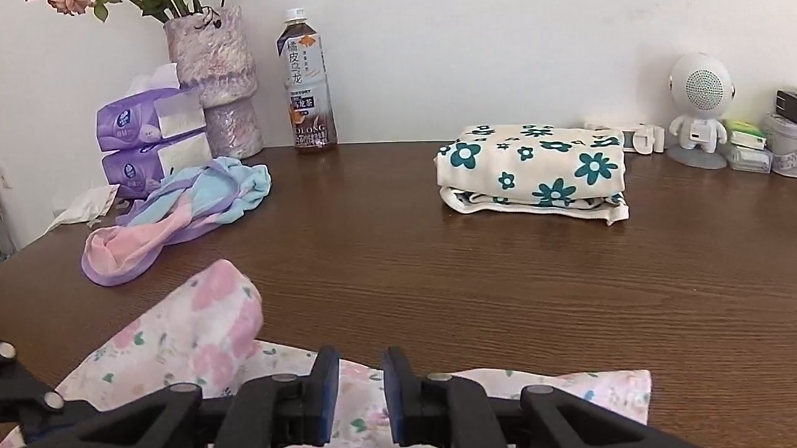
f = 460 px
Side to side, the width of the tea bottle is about 6.0 centimetres.
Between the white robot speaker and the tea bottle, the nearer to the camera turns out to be the white robot speaker.
